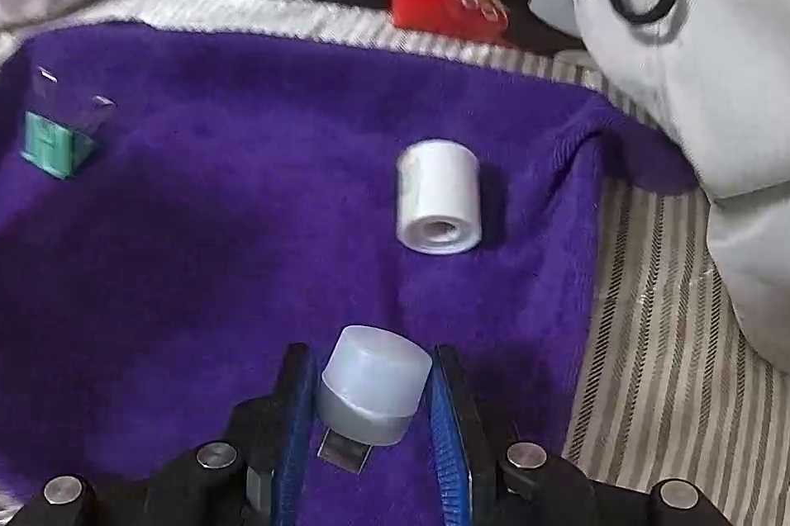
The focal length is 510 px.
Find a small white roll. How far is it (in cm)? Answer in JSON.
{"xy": [436, 172], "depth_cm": 17.4}
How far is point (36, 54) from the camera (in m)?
0.25
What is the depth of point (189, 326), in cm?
18.0
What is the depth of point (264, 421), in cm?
8.4
